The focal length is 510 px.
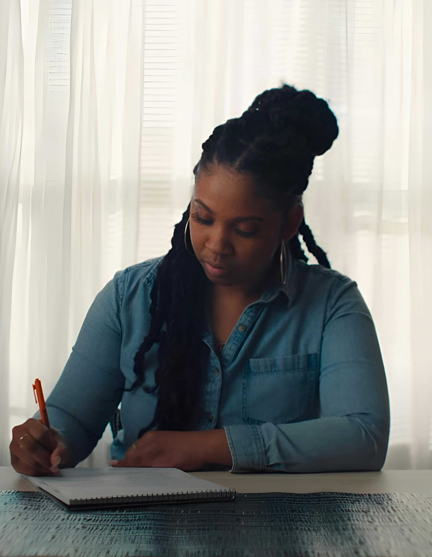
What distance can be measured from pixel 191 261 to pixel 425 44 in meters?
0.97

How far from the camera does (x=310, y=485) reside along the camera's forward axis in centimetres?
71

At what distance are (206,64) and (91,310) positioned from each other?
0.80m

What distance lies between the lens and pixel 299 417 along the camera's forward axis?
3.54ft

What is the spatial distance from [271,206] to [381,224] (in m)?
0.53

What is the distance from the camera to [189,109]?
149cm

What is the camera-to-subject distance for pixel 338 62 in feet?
4.85

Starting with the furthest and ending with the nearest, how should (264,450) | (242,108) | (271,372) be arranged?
(242,108) → (271,372) → (264,450)

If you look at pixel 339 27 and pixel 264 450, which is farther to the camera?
pixel 339 27

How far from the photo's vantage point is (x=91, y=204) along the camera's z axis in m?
1.50

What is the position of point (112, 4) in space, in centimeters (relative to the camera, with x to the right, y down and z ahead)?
(-30, -80, 150)

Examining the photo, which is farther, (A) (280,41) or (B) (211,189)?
(A) (280,41)

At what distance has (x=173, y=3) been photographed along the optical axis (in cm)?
149

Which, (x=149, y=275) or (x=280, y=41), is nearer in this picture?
(x=149, y=275)

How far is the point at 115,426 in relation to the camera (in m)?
1.17

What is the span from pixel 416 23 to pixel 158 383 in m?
1.26

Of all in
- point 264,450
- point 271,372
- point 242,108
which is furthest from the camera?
point 242,108

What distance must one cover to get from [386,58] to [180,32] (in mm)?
607

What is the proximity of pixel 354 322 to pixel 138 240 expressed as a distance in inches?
27.7

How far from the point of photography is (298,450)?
2.79 ft

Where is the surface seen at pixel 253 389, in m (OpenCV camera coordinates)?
(0.08, 0.23, 1.08)

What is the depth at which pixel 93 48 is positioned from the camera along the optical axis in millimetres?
1483

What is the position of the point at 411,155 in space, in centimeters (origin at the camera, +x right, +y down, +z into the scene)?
(57, -36, 149)
